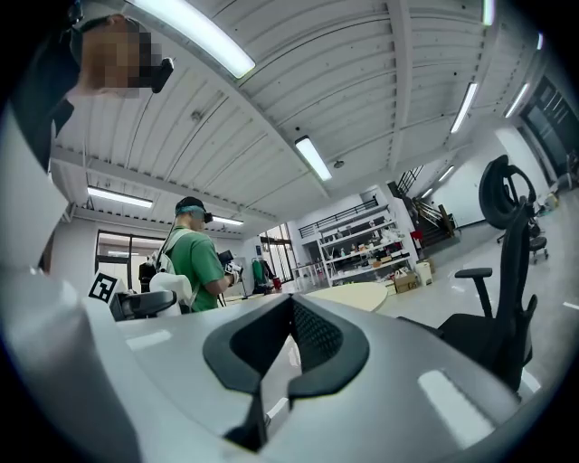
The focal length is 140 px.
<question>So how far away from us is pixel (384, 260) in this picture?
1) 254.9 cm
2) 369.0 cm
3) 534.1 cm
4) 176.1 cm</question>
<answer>1)</answer>
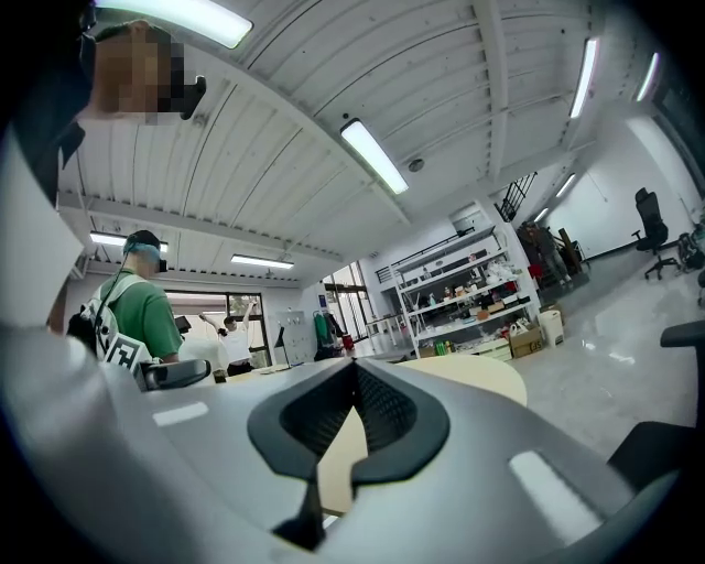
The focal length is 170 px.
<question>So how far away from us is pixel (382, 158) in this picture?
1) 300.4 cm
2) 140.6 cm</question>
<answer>2)</answer>
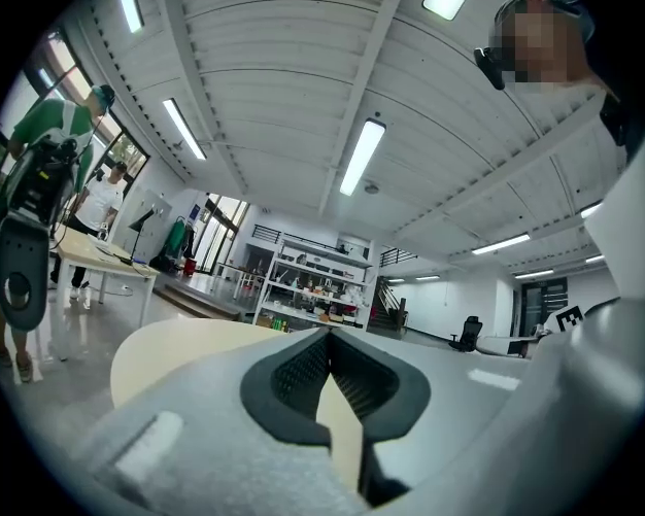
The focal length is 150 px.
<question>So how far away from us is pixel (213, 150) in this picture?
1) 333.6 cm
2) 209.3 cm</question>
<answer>2)</answer>
